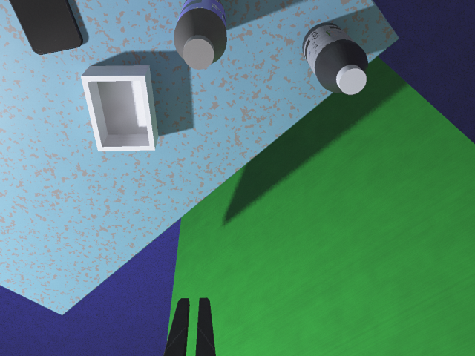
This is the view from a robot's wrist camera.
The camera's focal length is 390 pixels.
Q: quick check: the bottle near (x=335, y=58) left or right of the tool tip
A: Right.
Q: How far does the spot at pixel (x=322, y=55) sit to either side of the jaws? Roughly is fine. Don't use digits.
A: Thirteen centimetres right.
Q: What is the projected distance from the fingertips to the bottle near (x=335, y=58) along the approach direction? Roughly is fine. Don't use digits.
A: Thirty-six centimetres.
